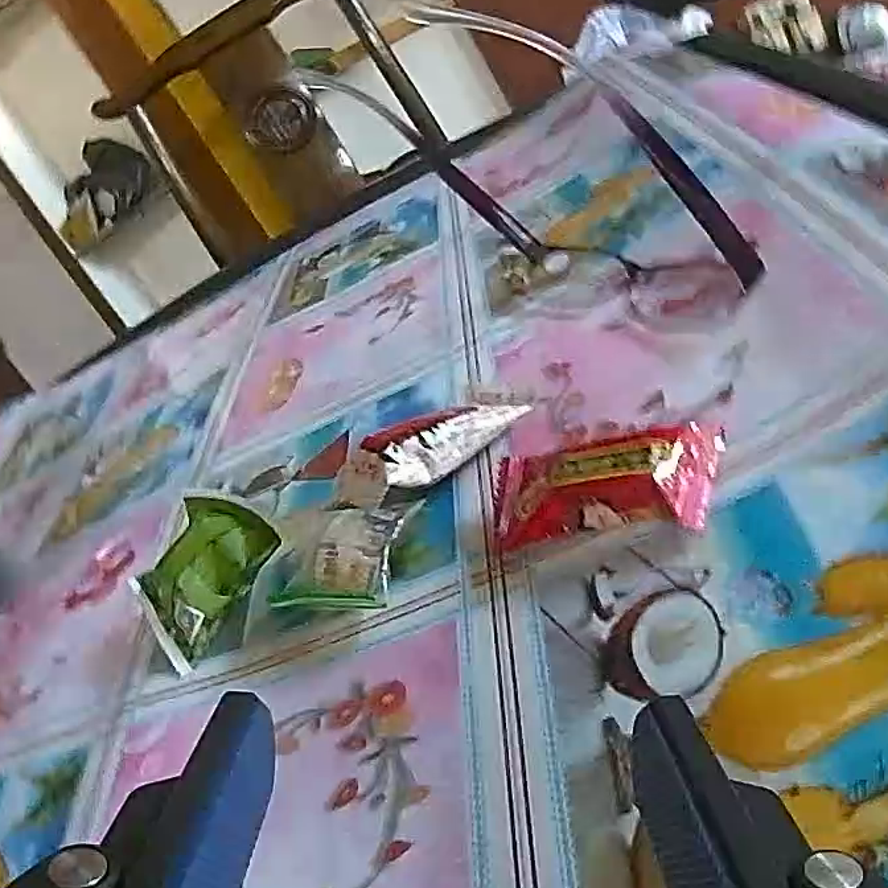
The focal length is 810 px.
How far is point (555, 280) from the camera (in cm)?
34.8
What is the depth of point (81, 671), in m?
0.307
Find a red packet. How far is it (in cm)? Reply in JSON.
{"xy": [607, 479], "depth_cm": 20.8}
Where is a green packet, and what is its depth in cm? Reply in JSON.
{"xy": [210, 564], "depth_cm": 27.4}
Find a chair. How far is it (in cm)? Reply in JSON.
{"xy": [242, 27], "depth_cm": 98.9}
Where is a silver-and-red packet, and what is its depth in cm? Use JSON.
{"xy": [447, 439], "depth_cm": 26.6}
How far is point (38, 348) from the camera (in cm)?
172.1
